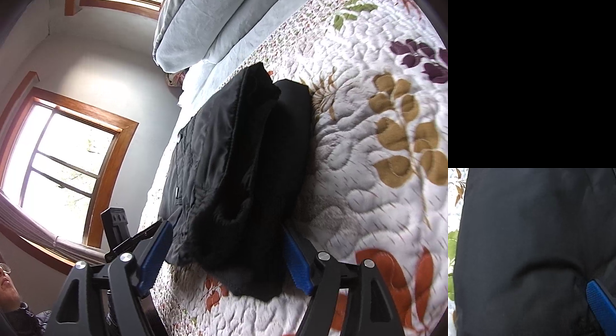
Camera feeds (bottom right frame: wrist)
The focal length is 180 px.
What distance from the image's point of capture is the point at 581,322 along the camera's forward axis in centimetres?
10.3

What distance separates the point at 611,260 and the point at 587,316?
55 mm

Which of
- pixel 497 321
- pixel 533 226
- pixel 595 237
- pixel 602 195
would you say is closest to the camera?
pixel 497 321

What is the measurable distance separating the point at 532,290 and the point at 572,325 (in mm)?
34

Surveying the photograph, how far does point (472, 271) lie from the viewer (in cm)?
10.2

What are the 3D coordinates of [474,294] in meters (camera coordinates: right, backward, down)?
(-0.032, -0.096, 0.025)

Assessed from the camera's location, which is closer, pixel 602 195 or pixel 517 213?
pixel 517 213

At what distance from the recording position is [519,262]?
3.90 inches

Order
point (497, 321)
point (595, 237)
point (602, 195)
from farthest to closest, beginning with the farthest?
point (602, 195), point (595, 237), point (497, 321)

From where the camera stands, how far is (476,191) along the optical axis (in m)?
0.130

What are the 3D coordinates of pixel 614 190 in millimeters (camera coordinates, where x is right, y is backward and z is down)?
(93, -171, -64)

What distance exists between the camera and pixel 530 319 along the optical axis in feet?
0.296

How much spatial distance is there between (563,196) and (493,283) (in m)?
0.085

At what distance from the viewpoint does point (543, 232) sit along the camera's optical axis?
11.2cm

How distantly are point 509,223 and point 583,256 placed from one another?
5.6cm

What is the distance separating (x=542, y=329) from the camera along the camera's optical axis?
0.091m

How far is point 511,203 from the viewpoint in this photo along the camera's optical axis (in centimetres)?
11.7

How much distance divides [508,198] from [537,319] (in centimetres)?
8.1

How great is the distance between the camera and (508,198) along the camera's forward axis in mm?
119

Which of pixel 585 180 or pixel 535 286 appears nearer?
pixel 535 286

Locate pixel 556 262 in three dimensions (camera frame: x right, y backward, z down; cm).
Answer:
(1.5, -10.7, 0.6)

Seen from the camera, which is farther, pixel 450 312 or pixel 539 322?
pixel 450 312

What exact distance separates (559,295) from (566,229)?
0.046 m
